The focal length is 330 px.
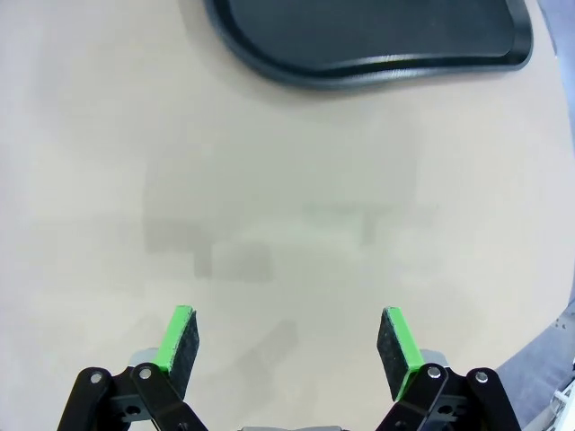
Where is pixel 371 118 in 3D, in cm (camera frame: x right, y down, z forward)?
(5.0, -6.2, 18.3)

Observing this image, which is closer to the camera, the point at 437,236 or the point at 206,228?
the point at 206,228

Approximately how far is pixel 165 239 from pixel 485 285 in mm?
238

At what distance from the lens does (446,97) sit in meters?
0.190

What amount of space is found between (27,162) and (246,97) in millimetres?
137

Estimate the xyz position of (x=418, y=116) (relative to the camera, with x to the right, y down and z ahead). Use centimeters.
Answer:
(8.3, -6.8, 18.8)

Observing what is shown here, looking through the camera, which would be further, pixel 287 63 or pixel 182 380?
pixel 287 63

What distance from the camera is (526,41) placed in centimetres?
18.9

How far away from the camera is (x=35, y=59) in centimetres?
13.3

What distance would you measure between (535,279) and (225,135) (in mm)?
298

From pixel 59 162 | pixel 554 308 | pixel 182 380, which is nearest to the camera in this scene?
pixel 182 380

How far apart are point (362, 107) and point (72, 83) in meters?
0.172

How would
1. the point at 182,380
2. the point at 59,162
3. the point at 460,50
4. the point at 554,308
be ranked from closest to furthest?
1. the point at 182,380
2. the point at 59,162
3. the point at 460,50
4. the point at 554,308

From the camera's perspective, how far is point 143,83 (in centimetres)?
15.4

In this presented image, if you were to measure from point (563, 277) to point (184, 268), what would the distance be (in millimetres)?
367

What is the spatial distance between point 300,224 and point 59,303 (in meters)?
0.159

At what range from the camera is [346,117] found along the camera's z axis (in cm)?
18.0

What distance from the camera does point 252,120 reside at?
0.171 m

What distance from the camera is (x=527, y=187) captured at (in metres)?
0.219

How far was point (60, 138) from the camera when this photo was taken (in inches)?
5.82

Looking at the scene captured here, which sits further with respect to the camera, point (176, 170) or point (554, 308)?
point (554, 308)

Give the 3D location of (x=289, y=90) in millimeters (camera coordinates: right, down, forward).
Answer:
(1, -74, 170)

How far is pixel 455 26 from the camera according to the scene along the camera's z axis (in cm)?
18.0
